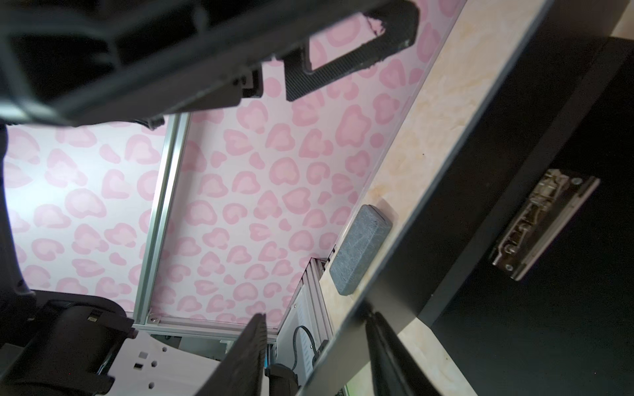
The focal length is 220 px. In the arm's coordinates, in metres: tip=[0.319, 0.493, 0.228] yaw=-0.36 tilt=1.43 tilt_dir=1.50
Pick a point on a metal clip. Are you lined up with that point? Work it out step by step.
Metal clip: at (542, 223)
Going straight down, the gripper lands at: (569, 365)
Error right in the image ≈ 0.044 m (measured in the arm's xy plane; from this camera angle, the point appears left of the landing spot)
Error up in the image ≈ 0.093 m
Image right, in the arm's axes = (cos(yaw), sin(yaw)) = (cos(-0.36), sin(-0.36)) = (0.936, -0.352)
Image up, in the arm's axes = (-sin(yaw), cos(yaw)) = (0.352, 0.936)
Move = error right × image right + error up × image up = 0.044 × (0.936, -0.352) + 0.093 × (0.352, 0.936) = (0.074, 0.072) m
New position = tip + move = (0.319, 0.493) + (0.074, 0.072) = (0.393, 0.565) m
Length of the move = √(0.074² + 0.072²) = 0.103 m
Lined up (within 0.02 m)? 0.103 ≥ 0.02, so no
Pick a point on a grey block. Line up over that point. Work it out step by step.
Grey block: at (360, 250)
Going straight down, the gripper lands at: (569, 365)
Error right in the image ≈ -0.173 m
Error up in the image ≈ 0.182 m
Image right, in the arm's axes = (cos(yaw), sin(yaw)) = (cos(-0.36), sin(-0.36)) = (0.936, -0.352)
Image up, in the arm's axes = (-sin(yaw), cos(yaw)) = (0.352, 0.936)
Move = error right × image right + error up × image up = -0.173 × (0.936, -0.352) + 0.182 × (0.352, 0.936) = (-0.098, 0.231) m
New position = tip + move = (0.319, 0.493) + (-0.098, 0.231) = (0.221, 0.724) m
Length of the move = √((-0.098)² + 0.231²) = 0.251 m
Lined up to begin with (within 0.02 m)? 0.251 ≥ 0.02, so no
